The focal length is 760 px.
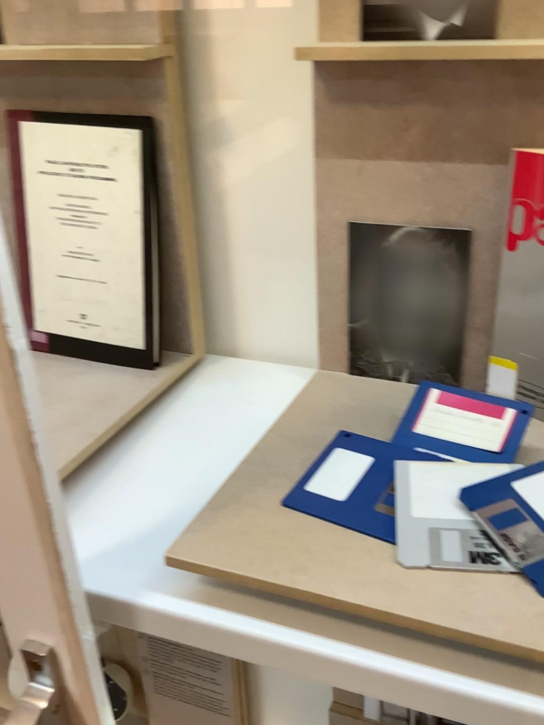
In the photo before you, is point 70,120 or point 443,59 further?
point 70,120

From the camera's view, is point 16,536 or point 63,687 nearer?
point 16,536

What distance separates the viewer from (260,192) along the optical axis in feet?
2.41

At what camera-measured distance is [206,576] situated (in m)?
0.51

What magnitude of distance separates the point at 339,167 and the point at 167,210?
175 millimetres

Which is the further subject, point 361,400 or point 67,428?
point 361,400

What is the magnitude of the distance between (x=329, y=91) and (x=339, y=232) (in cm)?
12

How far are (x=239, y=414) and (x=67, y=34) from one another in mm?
375

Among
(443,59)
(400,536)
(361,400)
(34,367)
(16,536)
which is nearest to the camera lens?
(16,536)

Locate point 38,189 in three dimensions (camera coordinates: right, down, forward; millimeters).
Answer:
(-228, -170, 754)

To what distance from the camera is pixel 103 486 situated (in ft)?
2.07

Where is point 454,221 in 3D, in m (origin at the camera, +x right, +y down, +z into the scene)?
(0.15, -0.12, 0.63)

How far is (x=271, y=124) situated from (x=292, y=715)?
2.69 ft

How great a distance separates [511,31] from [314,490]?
377 mm

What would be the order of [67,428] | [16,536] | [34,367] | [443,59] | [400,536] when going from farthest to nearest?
[34,367] → [67,428] → [443,59] → [400,536] → [16,536]

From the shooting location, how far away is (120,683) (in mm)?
1111

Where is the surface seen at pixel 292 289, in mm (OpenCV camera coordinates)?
(21, -75, 777)

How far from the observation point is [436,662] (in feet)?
1.48

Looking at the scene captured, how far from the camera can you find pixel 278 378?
757mm

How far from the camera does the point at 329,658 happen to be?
1.51ft

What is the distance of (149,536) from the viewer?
0.57 meters

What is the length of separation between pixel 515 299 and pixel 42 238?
0.46 meters

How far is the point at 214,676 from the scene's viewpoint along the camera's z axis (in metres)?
1.05
